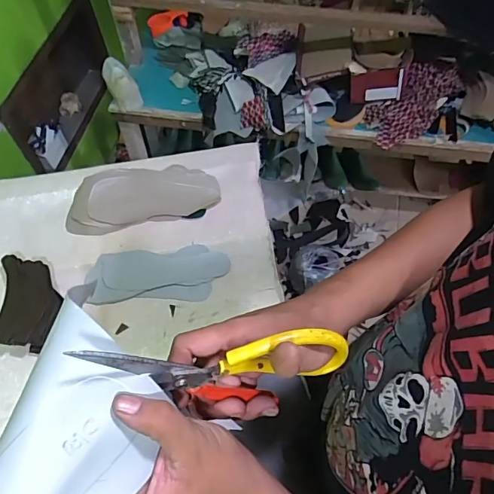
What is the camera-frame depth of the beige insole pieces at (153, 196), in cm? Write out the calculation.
Edge pixels: (67, 214), (220, 187)
Physical span across the view ≈ 33.0 cm
Span in pixels = √((220 − 67)² + (214 − 187)²) = 155 px
Focal length ≈ 450 px
Depth = focal length × physical span ÷ span in pixels = 450 × 33.0 ÷ 155 = 95.8 cm
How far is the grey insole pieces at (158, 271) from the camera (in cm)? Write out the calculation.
Edge pixels: (85, 277), (229, 271)
Physical span across the view ≈ 27.8 cm
Span in pixels = √((229 − 85)² + (277 − 271)²) = 144 px
Depth = focal length × physical span ÷ span in pixels = 450 × 27.8 ÷ 144 = 86.9 cm
